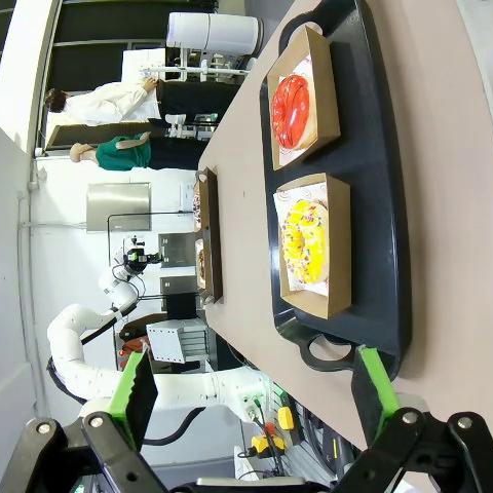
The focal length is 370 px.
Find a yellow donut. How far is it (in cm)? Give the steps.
Location: (306, 223)
Edges: (305, 200), (305, 282)
Apparent size = 282 - 200 = 82 px
Real size ≈ 9.4 cm
Distance = focal length * real size / apparent size = 370 * 9.4 / 82 = 42.4 cm
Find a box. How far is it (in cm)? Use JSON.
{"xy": [324, 307], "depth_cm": 37.9}
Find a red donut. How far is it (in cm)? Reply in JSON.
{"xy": [290, 115], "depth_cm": 41.9}
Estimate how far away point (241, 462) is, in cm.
124.3
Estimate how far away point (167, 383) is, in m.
1.098
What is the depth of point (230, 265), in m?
0.907
